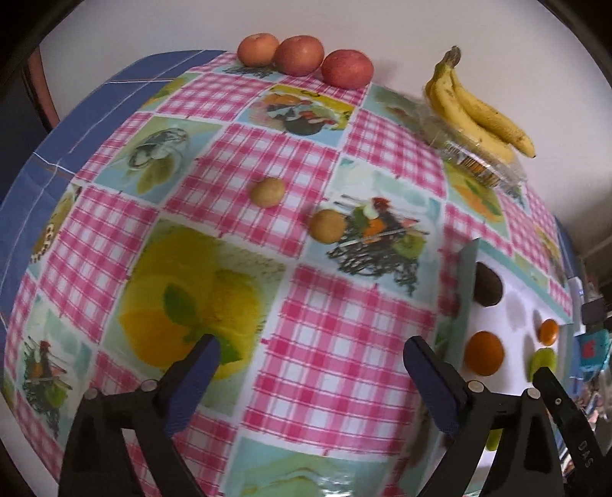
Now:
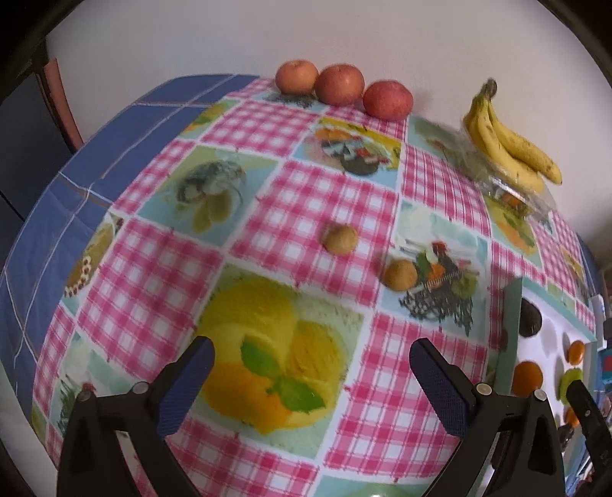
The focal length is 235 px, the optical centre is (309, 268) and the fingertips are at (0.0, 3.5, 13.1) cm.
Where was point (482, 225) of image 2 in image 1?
[436, 186]
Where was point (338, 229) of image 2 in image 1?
[264, 182]
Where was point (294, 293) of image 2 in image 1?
[217, 243]
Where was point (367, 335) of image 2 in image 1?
[288, 287]
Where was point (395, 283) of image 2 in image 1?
[321, 234]
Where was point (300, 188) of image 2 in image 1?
[238, 148]
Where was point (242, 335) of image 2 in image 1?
[166, 284]
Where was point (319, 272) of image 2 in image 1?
[244, 224]
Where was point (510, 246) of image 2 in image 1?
[469, 211]
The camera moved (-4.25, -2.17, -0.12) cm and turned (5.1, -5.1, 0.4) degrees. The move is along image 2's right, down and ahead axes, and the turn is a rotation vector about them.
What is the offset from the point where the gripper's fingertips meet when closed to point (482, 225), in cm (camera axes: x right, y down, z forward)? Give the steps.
Same point in image 1: (436, 186)
Lens distortion: too large to triangulate
Estimated depth ~ 21.6 cm
Right of the camera ~ 20.1 cm
Down from the camera ~ -5.1 cm
Offset = (right, down, depth) - fingertips = (20.1, -5.1, 21.6) - (0.0, 3.5, 13.1) = (20.1, -8.6, 8.5) cm
Between the fingers? no
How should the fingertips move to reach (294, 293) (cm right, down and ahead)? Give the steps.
Same point in image 1: (217, 243)
Lens distortion: too large to triangulate
Estimated depth ~ 17.1 cm
Right of the camera = (x - centre x) * depth / focal length = (294 - 309) * 17.1 / 235 = -1.1 cm
Down from the camera = (y - centre y) * depth / focal length = (293 - 268) * 17.1 / 235 = 1.8 cm
Offset = (right, down, depth) - fingertips = (-1.1, 1.8, 17.1) - (0.0, 3.5, 13.1) = (-1.1, -1.7, 4.0) cm
Between the fingers? no
